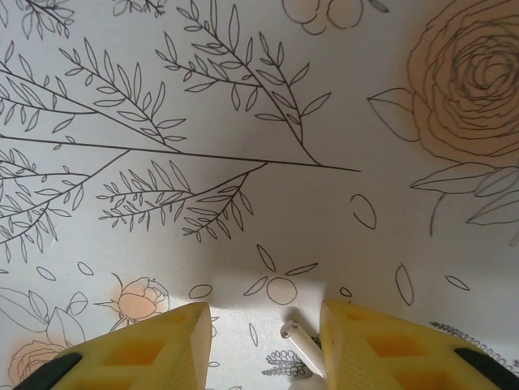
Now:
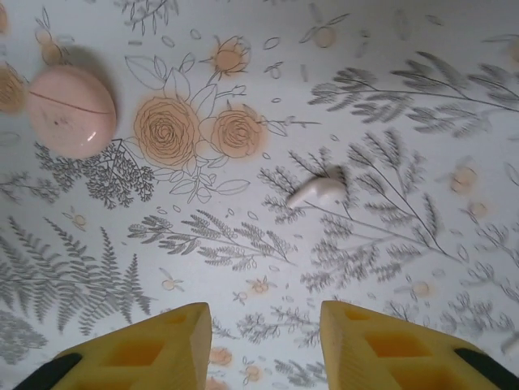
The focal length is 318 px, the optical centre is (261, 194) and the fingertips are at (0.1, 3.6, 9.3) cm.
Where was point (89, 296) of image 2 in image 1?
out of view
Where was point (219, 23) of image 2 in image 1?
[118, 258]
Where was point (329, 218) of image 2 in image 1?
out of view
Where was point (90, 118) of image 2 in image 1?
out of view
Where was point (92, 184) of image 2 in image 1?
out of view
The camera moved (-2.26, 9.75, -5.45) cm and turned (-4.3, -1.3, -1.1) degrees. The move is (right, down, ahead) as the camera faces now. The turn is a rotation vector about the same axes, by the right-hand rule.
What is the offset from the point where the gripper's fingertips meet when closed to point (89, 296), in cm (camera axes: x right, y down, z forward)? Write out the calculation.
In image 1: out of view, so can't triangulate
Estimated depth ≈ 23.2 cm
Right of the camera ≈ -12.7 cm
Down from the camera ≈ 7.5 cm
Offset = (right, down, depth) − fingertips = (-12.7, 7.5, 23.2) − (0.1, 3.6, 9.3) = (-12.8, 3.9, 13.9) cm
Between the fingers? no
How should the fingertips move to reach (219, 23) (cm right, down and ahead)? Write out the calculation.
In image 1: (118, 258)
Lens distortion: small
Corrected for the turn = (118, 258) rotated by (4.3, 1.3, 1.1) degrees = (127, 230)
Shift in y = 230 − 23 = 207 px
Pixels from centre = 230 − 194 = 36 px
Depth = (focal length × move down − pixels from centre × move ahead) ÷ shift = (318 × 9.75 − 36 × (-5.45)) ÷ 207 = (3100.5 − (-196.2)) ÷ 207 = 3296.7 ÷ 207 = 15.9 cm
Right of the camera ≈ -2.2 cm
Down from the camera ≈ -8.7 cm
Offset = (right, down, depth) − fingertips = (-2.2, -8.7, 15.9) − (0.1, 3.6, 9.3) = (-2.3, -12.3, 6.6) cm
Between the fingers? no
